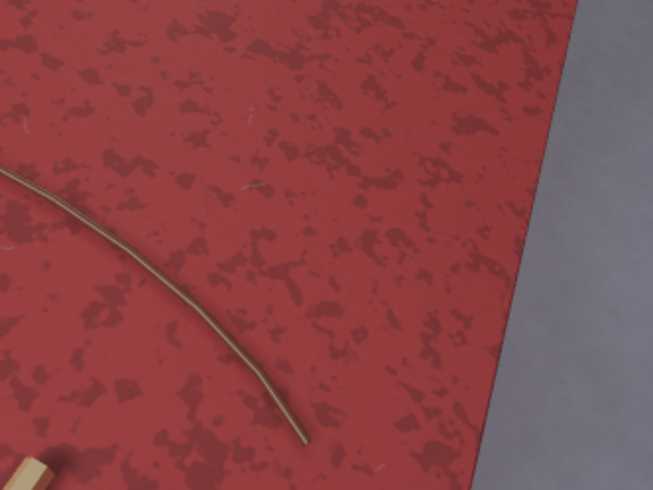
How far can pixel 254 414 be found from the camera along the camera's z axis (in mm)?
190

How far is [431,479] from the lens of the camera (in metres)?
0.199

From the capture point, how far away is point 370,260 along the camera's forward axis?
0.242 m

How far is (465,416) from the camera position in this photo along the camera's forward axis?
8.54 inches

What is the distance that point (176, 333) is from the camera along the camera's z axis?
0.642 ft

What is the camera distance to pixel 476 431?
0.705 feet

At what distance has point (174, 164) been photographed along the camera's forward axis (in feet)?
0.774

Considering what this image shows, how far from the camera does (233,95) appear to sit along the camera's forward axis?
268mm
